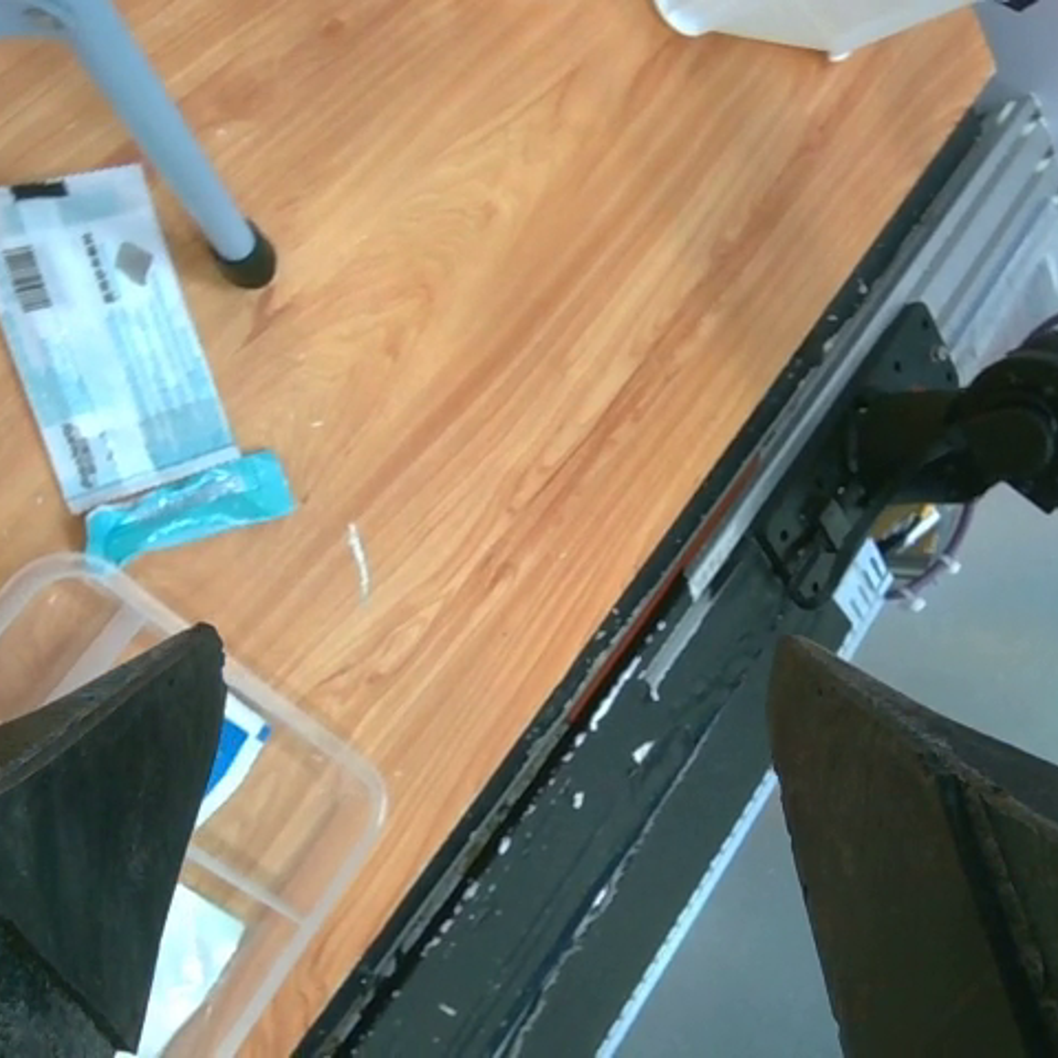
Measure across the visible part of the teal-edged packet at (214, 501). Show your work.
True size ~ 7.1 cm
Edge pixels: (87, 544), (286, 478)
Size in pixels = sqrt((286 - 87)**2 + (544 - 478)**2) = 210 px
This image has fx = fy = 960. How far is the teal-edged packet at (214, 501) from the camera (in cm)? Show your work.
Depth = focal length * true size / size in pixels = 960 * 7.1 / 210 = 32.5 cm
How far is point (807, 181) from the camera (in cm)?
51.5
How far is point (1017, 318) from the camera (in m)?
0.652
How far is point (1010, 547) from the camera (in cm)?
65.7
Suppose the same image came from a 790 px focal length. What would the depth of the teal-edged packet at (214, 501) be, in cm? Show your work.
Depth = focal length * true size / size in pixels = 790 * 7.1 / 210 = 26.7 cm
